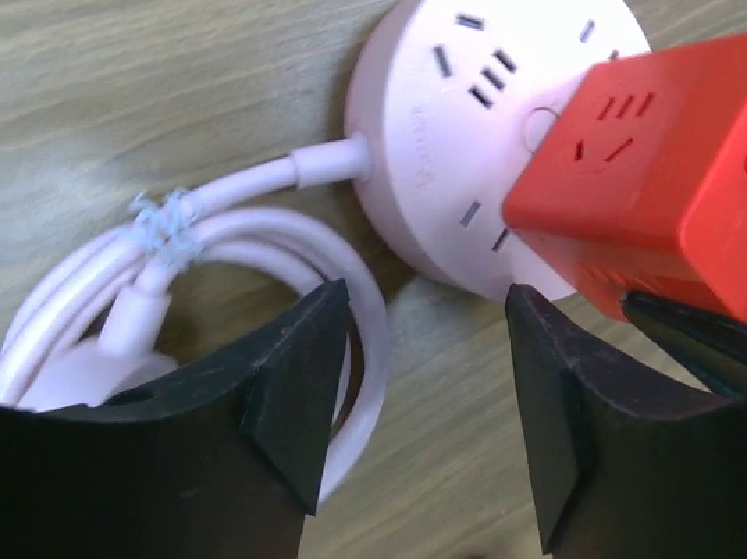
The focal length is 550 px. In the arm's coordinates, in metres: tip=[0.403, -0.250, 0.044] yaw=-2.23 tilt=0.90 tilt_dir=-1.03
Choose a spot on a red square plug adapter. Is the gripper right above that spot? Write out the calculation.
Red square plug adapter: pixel (703, 175)
Spot straight below the gripper: (395, 279)
Gap right in the image ≈ 0.032 m
Gap up in the image ≈ 0.031 m
Image right, in the arm's axes = (cos(yaw), sin(yaw)) = (cos(-2.23), sin(-2.23)) = (-0.612, -0.790)
Image up, in the arm's axes = (-sin(yaw), cos(yaw)) = (0.790, -0.612)
Move = gap right * image right + gap up * image up = 0.032 * (-0.612, -0.790) + 0.031 * (0.790, -0.612) = (0.005, -0.044) m
Goal = tip + move = (0.403, -0.250) + (0.005, -0.044) = (0.408, -0.294) m
Length of the move = sqrt(0.005^2 + (-0.044)^2) = 0.044 m
Lined up (within 0.02 m)? 0.044 >= 0.02, so no
